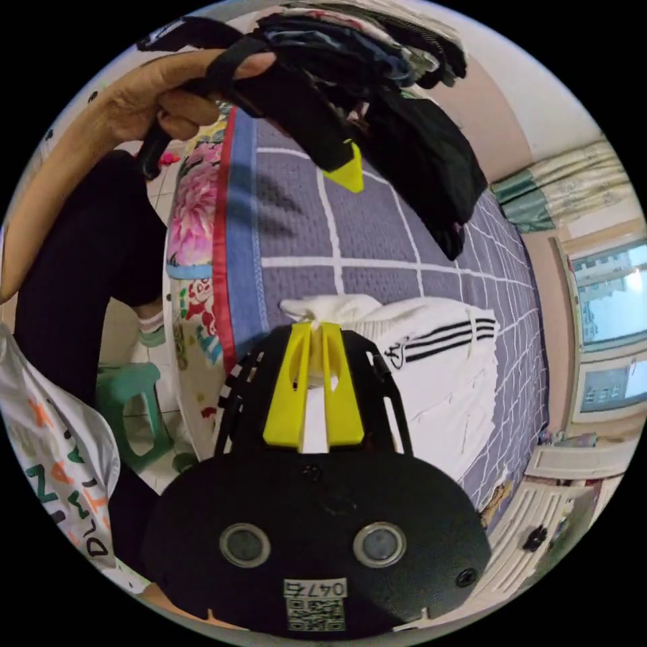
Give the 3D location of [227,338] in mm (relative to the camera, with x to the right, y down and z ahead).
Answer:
(-94, 11, 170)

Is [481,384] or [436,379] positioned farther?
[481,384]

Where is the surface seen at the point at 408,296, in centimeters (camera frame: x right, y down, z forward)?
(13.0, -4.7, 26.9)

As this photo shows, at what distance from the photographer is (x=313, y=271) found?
0.205 meters

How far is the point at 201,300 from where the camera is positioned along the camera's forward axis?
0.554 ft

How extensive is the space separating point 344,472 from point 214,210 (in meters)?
0.249

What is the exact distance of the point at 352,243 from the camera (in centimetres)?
23.2

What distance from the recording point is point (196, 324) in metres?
0.166

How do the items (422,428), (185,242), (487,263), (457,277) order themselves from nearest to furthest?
(185,242), (422,428), (457,277), (487,263)

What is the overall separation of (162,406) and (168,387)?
3.23 inches

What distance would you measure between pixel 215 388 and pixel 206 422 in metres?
0.043

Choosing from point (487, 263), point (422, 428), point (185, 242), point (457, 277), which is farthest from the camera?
point (487, 263)

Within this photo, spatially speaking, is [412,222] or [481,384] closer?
[412,222]

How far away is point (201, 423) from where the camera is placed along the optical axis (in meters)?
0.165

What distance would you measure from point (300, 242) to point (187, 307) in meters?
0.142

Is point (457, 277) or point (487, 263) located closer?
point (457, 277)

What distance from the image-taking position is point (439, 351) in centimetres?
28.5

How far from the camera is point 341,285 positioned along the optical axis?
21.8 cm

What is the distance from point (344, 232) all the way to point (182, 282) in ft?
0.665

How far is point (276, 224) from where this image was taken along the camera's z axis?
0.191 m

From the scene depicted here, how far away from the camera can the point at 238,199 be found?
0.175 metres

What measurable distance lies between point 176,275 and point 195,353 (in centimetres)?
9.0

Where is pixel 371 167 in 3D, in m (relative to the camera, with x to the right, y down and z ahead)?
(0.091, -0.304, 0.277)
